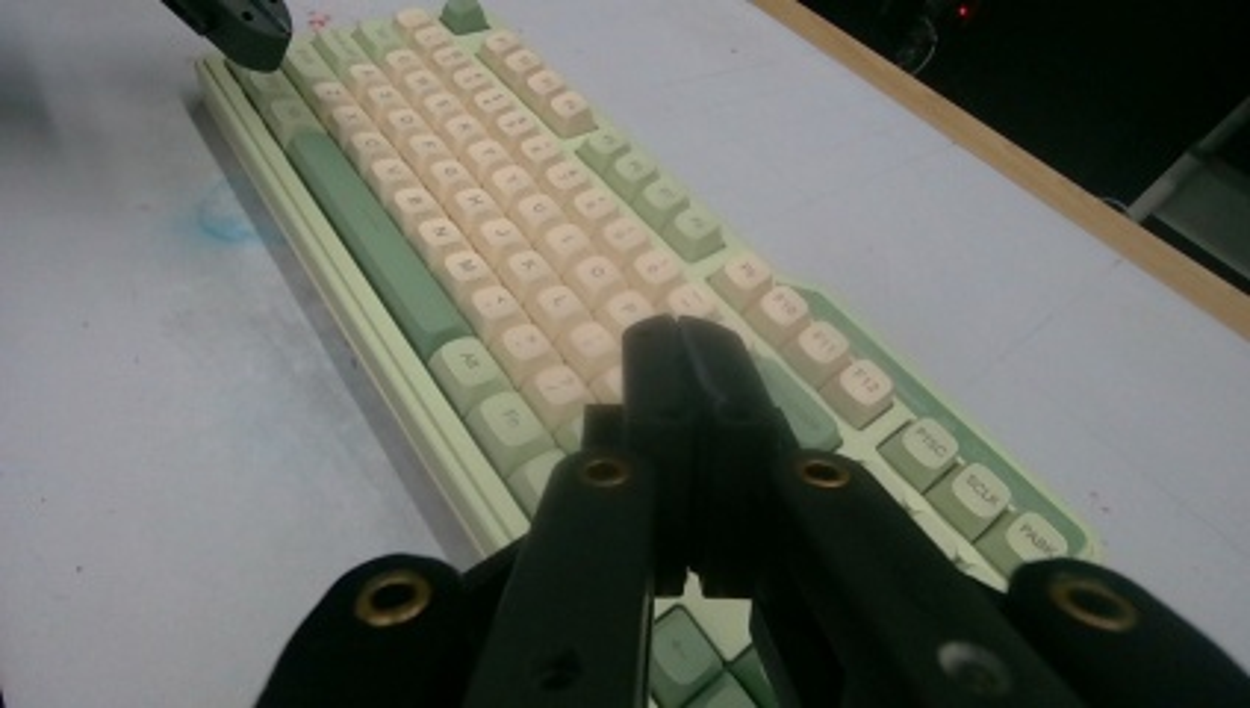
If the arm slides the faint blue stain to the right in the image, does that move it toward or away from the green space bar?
toward

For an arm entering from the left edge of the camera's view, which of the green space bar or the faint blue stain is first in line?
the faint blue stain

